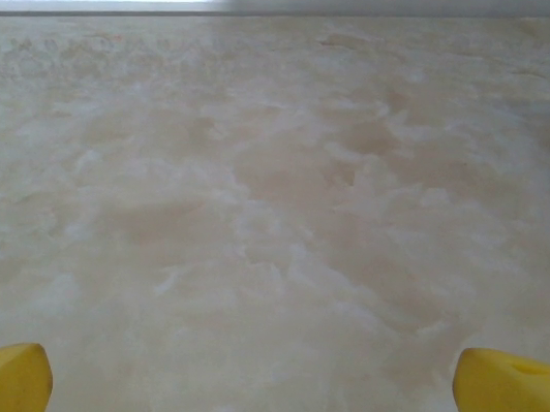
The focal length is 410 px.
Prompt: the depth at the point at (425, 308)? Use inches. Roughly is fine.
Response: 7 inches.

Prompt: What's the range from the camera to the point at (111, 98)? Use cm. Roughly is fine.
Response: 29 centimeters.

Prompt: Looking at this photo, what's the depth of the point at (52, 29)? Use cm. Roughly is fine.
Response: 36 centimeters.

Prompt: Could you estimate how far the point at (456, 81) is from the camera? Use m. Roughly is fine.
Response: 0.33 meters.

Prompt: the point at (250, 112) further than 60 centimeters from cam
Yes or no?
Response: No.

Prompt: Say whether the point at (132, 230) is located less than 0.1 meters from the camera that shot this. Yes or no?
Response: No.

